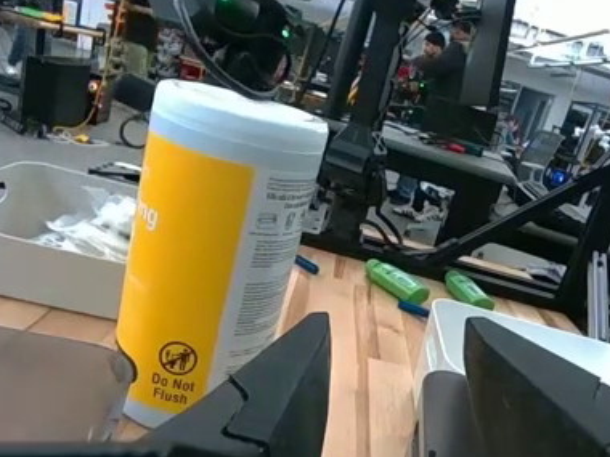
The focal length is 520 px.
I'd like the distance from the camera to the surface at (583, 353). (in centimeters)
46.5cm
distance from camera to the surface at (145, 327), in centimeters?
32.2cm
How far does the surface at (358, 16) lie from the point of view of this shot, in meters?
0.653m
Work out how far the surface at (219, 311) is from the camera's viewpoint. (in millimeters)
319mm
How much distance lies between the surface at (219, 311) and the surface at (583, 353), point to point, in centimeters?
35.4cm
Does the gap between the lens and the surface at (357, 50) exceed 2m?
No
